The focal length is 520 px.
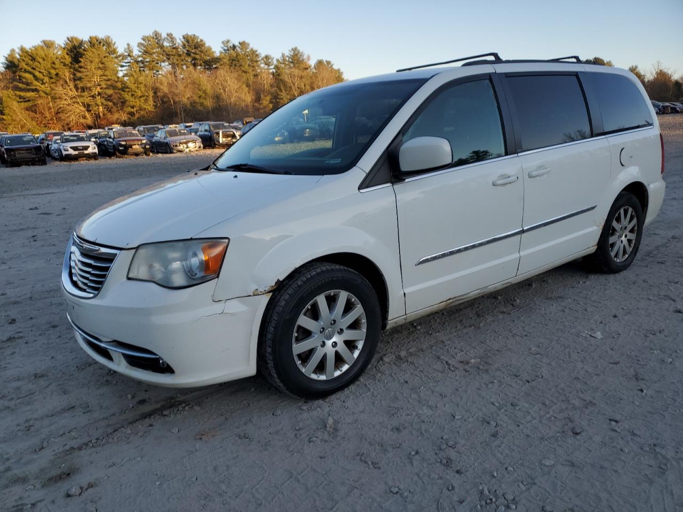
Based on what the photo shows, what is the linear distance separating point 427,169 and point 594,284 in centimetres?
245

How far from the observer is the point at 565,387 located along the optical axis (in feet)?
9.96

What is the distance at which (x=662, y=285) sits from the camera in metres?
4.57

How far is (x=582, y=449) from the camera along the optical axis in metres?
2.48

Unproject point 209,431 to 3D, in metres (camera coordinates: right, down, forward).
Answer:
(-0.71, 0.94, 2.82)

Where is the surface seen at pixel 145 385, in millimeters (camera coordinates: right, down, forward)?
(-1247, 825, 3348)

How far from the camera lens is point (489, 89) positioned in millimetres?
3736

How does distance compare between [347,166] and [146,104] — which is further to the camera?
[146,104]

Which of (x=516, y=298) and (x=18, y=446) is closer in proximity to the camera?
(x=18, y=446)

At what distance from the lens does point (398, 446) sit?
2.58 m

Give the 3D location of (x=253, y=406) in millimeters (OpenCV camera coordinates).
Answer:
(-510, 872, 3047)

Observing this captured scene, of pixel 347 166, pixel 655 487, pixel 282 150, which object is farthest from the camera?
pixel 282 150

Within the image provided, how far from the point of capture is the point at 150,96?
75750 millimetres

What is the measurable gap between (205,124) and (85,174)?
782 inches

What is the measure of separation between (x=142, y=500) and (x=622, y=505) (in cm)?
203

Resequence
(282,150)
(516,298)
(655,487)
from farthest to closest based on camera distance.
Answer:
(516,298), (282,150), (655,487)

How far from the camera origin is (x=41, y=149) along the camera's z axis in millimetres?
26031

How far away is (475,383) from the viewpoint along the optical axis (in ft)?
10.3

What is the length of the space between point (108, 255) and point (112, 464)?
41.6 inches

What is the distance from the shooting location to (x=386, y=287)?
3172 mm

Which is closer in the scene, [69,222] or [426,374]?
[426,374]

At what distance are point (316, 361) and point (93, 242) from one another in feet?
4.65

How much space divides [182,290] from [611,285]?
3801 millimetres
